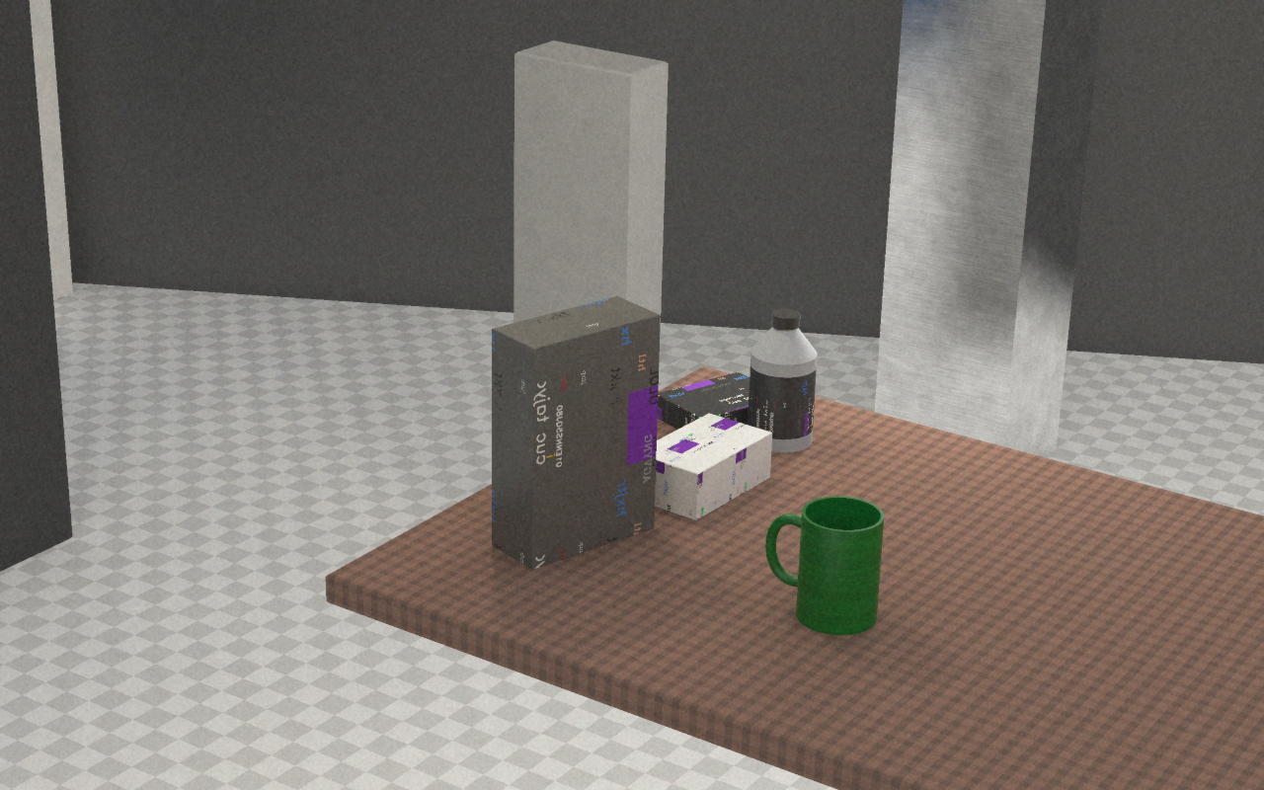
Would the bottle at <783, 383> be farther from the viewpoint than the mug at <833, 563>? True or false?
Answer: True.
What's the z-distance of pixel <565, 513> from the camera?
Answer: 2.12 m.
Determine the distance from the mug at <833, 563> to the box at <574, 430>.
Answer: 0.28 m.
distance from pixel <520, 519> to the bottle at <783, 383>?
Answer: 0.38 m.
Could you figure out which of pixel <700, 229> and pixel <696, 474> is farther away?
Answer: Pixel <700, 229>.
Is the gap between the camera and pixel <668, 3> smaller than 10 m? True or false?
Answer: True.
